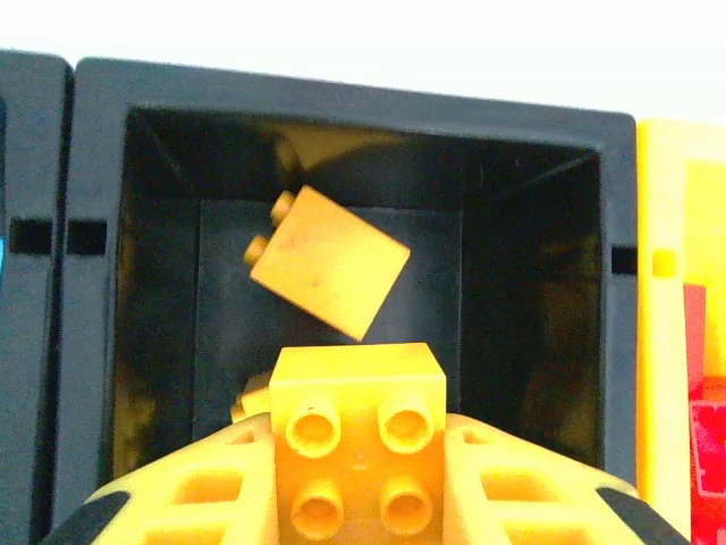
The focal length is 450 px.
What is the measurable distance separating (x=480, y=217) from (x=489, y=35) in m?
0.082

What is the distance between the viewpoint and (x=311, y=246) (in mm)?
132

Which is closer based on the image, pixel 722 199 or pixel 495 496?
pixel 495 496

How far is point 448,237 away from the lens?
0.173 meters

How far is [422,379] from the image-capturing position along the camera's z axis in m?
0.077

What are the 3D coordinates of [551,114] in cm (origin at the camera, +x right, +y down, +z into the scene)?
(4.4, -3.6, 9.9)

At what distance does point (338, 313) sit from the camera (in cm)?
13.2

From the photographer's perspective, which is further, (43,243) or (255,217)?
(255,217)

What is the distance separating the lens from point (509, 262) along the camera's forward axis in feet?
0.456

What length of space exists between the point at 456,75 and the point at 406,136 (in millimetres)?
100

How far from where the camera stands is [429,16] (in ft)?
0.586

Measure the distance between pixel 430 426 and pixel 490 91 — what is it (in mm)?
153

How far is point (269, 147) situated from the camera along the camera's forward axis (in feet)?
0.345

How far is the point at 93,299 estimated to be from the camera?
8.1 cm

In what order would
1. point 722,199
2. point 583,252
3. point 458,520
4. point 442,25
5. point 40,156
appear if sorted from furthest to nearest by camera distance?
point 442,25 > point 722,199 > point 583,252 > point 40,156 > point 458,520

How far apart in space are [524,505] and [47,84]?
0.347ft

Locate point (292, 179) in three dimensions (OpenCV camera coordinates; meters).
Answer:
(-0.019, -0.028, 0.134)

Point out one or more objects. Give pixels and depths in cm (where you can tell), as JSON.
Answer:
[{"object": "yellow brick", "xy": [357, 386], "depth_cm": 7.6}, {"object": "red bricks", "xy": [709, 432]}, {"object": "yellow bin", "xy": [664, 204], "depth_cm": 10.1}]
